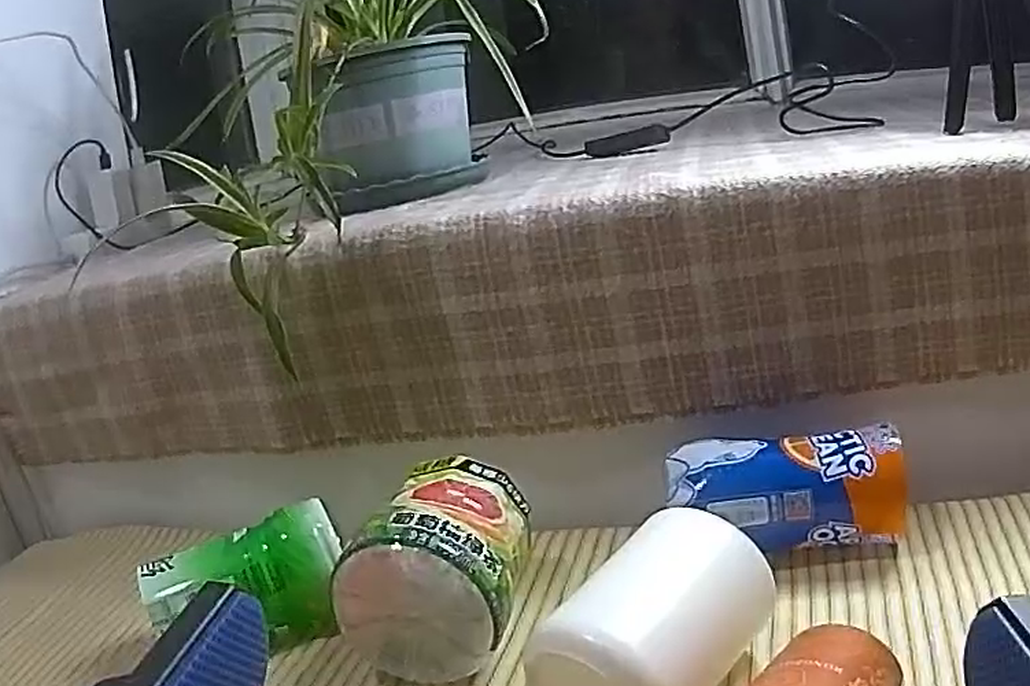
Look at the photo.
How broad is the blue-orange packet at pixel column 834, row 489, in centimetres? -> That'd be about 5.8 cm.
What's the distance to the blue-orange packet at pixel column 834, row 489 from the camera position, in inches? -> Maybe 16.1 in.
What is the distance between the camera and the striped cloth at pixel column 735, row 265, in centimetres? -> About 45.6 cm from the camera.
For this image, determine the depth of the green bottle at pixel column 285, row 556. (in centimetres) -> Roughly 41.1 cm.
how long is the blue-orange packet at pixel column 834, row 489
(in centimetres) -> Maybe 12.0 cm.
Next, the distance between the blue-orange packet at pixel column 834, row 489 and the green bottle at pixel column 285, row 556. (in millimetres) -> 284 mm or so.
